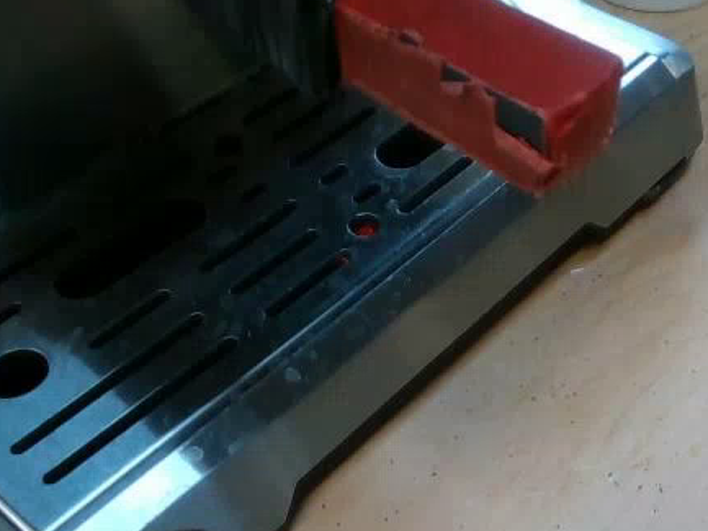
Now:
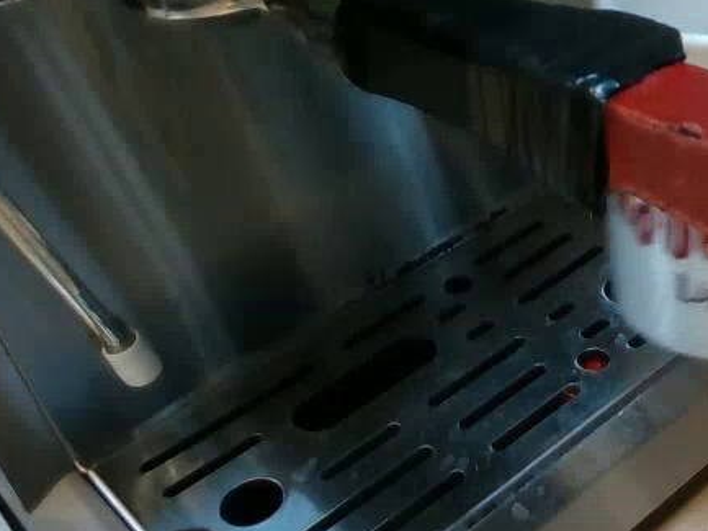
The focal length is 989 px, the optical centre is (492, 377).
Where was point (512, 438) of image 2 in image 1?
[285, 304]
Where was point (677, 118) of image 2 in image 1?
[398, 23]
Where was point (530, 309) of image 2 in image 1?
[303, 172]
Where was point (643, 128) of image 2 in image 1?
[367, 30]
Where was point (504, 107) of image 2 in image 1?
out of view
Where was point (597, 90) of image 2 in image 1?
out of view
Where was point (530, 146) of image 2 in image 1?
[265, 36]
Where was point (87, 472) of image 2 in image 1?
out of view
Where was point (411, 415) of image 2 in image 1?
[181, 282]
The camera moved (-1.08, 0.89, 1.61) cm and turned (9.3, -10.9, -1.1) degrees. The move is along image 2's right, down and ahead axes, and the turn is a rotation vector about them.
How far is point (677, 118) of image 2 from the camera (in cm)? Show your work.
Same point in image 1: (398, 23)
Lens distortion: small
Without the rotation = (398, 23) rotated by (-9.3, 10.9, 1.1) degrees = (592, 196)
Disparity in x = 592 - 677 = -85 px
Pixels from centre = 592 - 492 = 100 px
Depth = (focal length * move right - pixels from centre * move ahead) / disparity = (989 * (-1.08) - 100 * 1.61) / (-85) = (-1068.12 - 161) / (-85) = -1229.12 / (-85) = 14.5 cm
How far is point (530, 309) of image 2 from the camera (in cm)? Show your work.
Same point in image 1: (303, 172)
Lens distortion: small
Without the rotation = (303, 172) rotated by (-9.3, 10.9, 1.1) degrees = (498, 336)
Disparity in x = 498 - 530 = -32 px
Pixels from centre = 498 - 492 = 6 px
Depth = (focal length * move right - pixels from centre * move ahead) / disparity = (989 * (-1.08) - 6 * 1.61) / (-32) = (-1068.12 - 9.66) / (-32) = -1077.78 / (-32) = 33.7 cm
